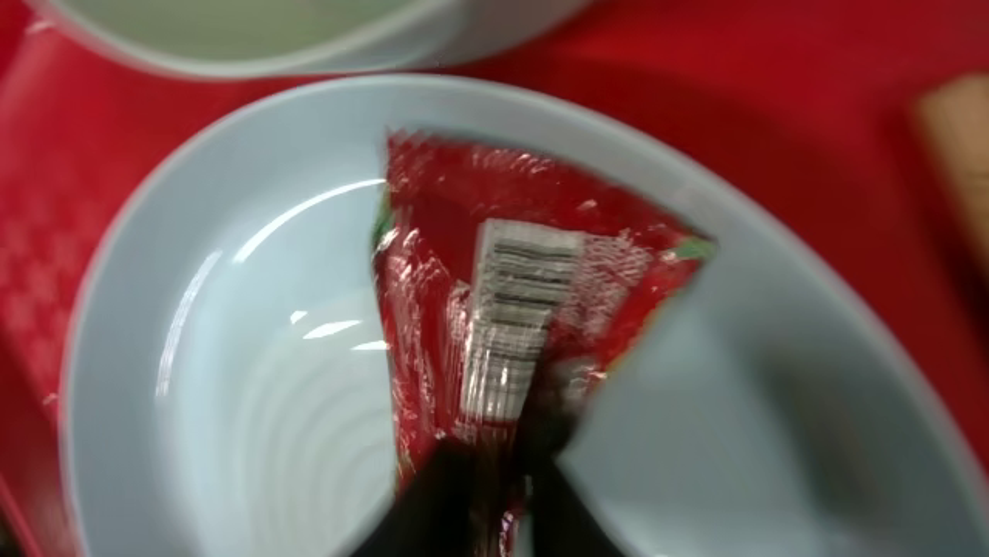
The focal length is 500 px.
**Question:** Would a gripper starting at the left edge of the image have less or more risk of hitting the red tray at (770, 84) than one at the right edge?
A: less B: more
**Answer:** A

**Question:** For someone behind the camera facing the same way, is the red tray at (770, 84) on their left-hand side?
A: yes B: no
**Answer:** B

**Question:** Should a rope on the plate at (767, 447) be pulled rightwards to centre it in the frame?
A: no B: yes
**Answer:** A

